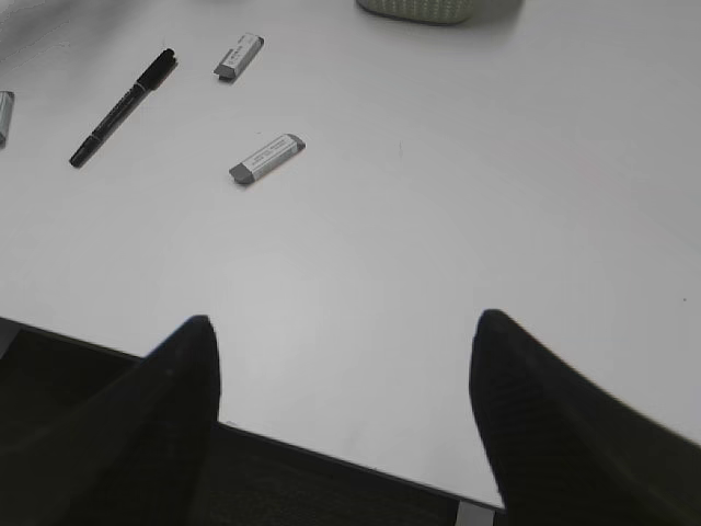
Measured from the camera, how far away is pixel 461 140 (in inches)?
17.07

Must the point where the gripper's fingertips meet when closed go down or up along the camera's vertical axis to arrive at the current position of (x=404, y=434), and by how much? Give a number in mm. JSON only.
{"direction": "down", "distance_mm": 87}

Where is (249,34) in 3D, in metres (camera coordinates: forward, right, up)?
(0.490, -0.094, 0.189)

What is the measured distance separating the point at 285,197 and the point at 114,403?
1.083 ft

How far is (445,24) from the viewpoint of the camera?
0.508 meters

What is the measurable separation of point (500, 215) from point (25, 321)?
1.097ft

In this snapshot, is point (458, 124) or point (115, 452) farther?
point (458, 124)

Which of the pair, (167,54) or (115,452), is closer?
(115,452)

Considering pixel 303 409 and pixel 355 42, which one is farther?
pixel 355 42

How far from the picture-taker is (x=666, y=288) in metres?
0.363

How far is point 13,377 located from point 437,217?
1117 mm

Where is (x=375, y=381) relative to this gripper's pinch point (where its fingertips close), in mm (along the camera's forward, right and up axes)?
(212, 15, -60)

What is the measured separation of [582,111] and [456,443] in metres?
0.292

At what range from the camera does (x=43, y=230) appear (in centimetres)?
39.5

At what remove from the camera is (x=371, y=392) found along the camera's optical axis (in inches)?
12.99

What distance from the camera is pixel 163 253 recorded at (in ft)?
1.257

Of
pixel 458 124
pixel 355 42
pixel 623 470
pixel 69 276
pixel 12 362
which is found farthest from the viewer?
pixel 12 362

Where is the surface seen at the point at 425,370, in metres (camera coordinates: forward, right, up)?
(0.336, 0.045, -0.080)

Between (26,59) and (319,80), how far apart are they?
26.8cm

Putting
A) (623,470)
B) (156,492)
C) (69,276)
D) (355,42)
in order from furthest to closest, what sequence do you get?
(355,42)
(69,276)
(156,492)
(623,470)

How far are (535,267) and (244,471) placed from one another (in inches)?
32.30

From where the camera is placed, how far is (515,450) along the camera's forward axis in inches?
3.81

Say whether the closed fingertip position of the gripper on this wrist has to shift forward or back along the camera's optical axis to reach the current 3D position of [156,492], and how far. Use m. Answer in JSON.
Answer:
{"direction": "back", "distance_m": 0.036}

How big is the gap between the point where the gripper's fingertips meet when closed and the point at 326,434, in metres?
0.216

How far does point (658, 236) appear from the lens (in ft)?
1.261

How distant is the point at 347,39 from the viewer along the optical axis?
0.500 metres

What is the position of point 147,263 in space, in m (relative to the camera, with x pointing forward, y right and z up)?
(0.379, -0.144, -0.014)
